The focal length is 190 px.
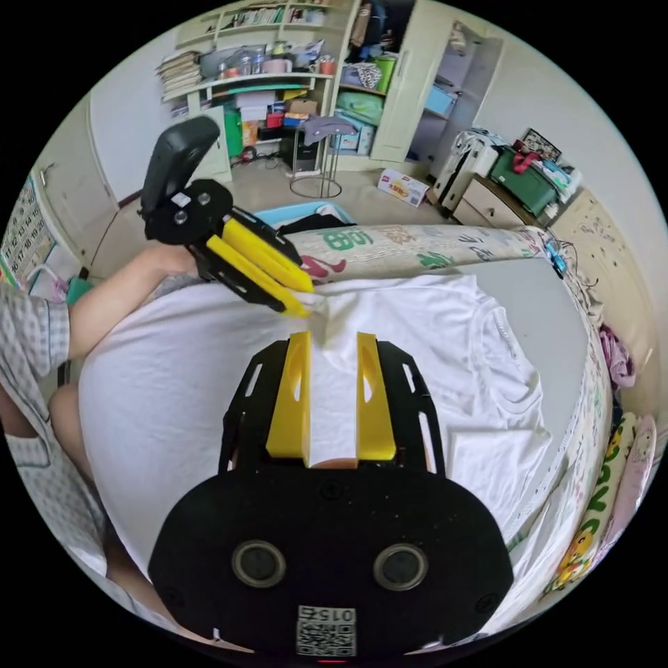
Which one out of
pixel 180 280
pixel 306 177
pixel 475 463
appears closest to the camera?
pixel 475 463

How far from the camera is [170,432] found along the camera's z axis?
140mm

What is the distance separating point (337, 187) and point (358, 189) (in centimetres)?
16.9

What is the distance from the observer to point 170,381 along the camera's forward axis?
0.522 ft

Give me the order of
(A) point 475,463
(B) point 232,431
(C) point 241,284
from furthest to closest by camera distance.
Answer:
(A) point 475,463, (C) point 241,284, (B) point 232,431

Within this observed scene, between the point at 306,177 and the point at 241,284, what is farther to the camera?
the point at 306,177

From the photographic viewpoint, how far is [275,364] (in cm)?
9.0

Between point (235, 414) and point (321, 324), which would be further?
point (321, 324)

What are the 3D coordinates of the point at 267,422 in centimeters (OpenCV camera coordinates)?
(-2.5, 3.1, 6.7)

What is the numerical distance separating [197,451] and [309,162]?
1.784m

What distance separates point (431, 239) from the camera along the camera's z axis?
0.358 m

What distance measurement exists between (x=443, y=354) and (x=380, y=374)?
0.174 metres

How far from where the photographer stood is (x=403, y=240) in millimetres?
337

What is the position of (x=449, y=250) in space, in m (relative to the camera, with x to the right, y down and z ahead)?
(0.248, -0.188, 0.352)

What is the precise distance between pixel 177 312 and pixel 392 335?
25.8 centimetres

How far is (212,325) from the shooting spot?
0.189 metres

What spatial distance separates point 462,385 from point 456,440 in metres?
0.067

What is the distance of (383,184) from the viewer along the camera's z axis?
1.240m

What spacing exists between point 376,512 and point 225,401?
17.0 centimetres

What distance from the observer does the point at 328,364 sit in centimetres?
19.4

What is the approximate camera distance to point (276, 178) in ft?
3.961

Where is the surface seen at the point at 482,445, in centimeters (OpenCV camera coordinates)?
(18.0, 13.0, 17.4)

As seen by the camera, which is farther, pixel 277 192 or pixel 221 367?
pixel 277 192
